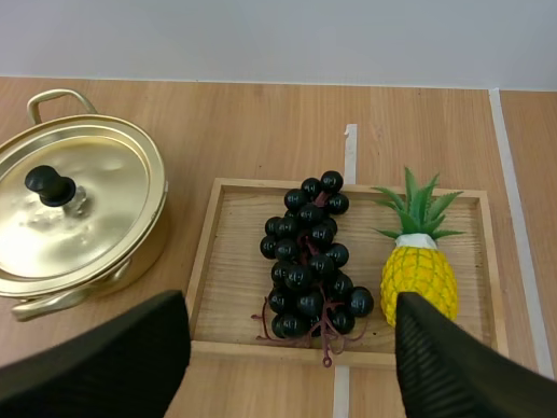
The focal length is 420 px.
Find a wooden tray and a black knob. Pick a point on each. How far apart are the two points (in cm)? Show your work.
Wooden tray: pixel (230, 281), depth: about 37.1 cm
Black knob: pixel (54, 187), depth: about 32.0 cm
Difference in the image plane: about 14.8 cm
Depth difference = 37.1 - 32.0 = 5.1 cm
Distance = sqrt(difference in the image plane^2 + depth difference^2) = sqrt(14.8^2 + 5.1^2) = 15.7 cm
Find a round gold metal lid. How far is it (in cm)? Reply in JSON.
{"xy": [50, 247], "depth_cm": 31.9}
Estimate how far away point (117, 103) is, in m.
0.49
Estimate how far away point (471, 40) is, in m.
0.43
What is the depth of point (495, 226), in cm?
40.2
